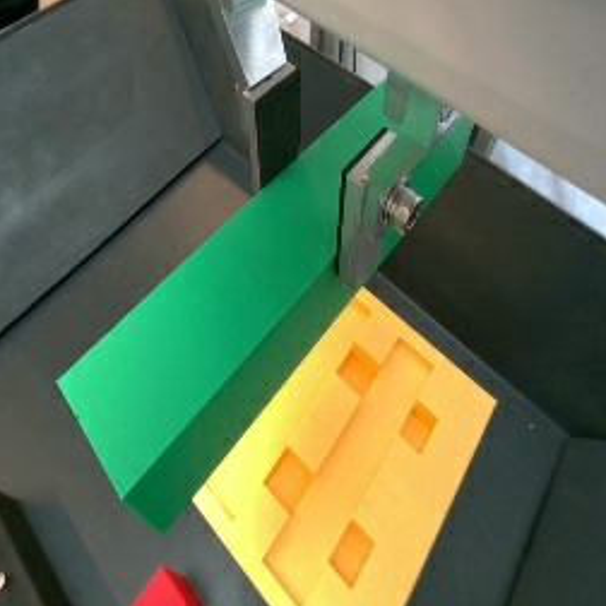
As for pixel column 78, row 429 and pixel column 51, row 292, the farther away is pixel column 51, row 292.
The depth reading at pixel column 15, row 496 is 35.9 cm.
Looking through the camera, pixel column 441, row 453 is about 33.1 cm away.
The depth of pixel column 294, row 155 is 16.1 cm.
